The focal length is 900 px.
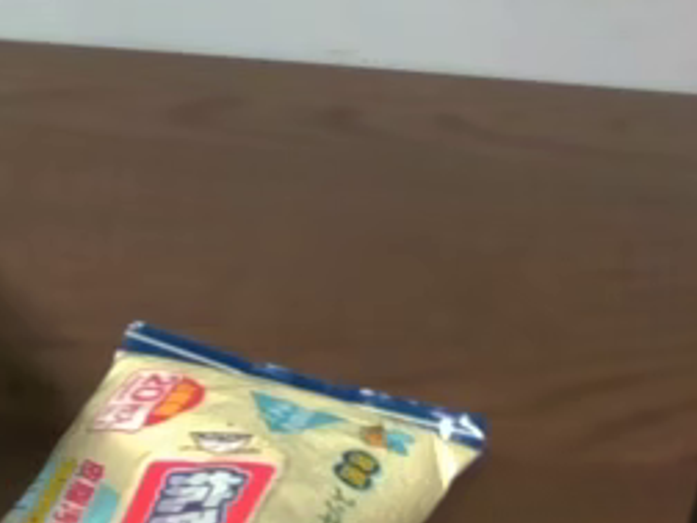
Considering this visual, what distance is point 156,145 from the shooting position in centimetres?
47.4

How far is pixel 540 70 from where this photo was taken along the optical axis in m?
0.617

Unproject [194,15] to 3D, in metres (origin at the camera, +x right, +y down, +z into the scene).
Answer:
(-0.099, -0.158, 0.562)

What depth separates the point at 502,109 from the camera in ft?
1.892

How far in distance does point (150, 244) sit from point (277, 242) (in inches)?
2.34

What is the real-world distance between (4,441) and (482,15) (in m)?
0.420

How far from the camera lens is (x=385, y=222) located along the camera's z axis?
1.470ft

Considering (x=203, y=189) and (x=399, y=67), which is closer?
(x=203, y=189)

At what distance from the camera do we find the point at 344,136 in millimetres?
513

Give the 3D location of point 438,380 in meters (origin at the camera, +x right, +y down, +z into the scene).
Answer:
(0.033, 0.046, 0.361)

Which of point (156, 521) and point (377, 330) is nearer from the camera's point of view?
point (156, 521)

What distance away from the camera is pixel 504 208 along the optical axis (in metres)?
0.477

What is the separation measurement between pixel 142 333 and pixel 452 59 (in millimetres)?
339

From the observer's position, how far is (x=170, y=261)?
39.3 centimetres

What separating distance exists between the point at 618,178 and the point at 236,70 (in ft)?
0.774

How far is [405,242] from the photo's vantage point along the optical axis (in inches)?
17.19

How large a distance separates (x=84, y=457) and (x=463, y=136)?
1.126ft

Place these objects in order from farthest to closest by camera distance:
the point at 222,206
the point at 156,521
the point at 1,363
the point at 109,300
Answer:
the point at 222,206
the point at 109,300
the point at 1,363
the point at 156,521

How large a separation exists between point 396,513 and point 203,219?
0.673 ft

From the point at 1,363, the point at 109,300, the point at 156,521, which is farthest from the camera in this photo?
the point at 109,300

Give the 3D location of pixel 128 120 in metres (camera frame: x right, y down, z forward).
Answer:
(-0.125, -0.080, 0.493)

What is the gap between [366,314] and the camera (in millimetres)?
385

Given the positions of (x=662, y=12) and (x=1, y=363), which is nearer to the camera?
(x=1, y=363)
